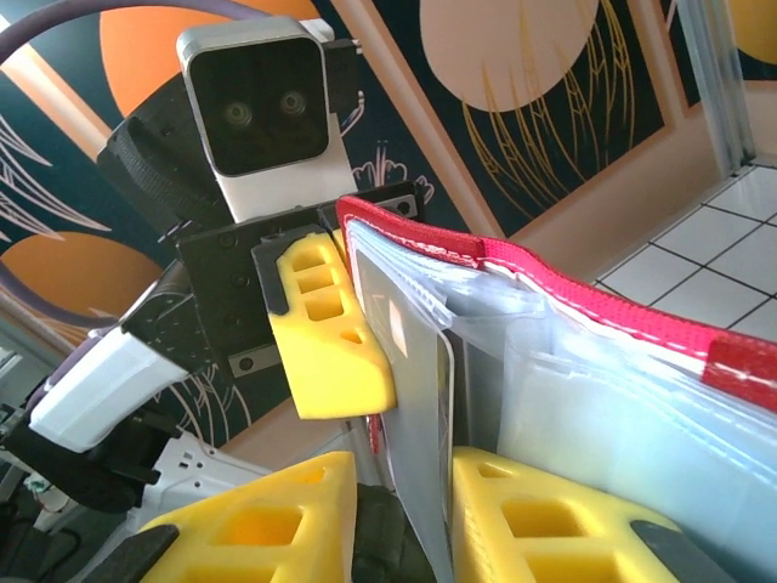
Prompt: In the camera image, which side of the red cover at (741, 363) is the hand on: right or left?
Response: left

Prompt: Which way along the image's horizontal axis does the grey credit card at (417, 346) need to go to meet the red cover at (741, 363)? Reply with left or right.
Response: right

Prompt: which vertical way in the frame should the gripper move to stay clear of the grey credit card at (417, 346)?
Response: down

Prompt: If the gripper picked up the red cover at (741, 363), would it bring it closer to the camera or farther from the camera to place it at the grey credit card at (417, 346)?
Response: farther

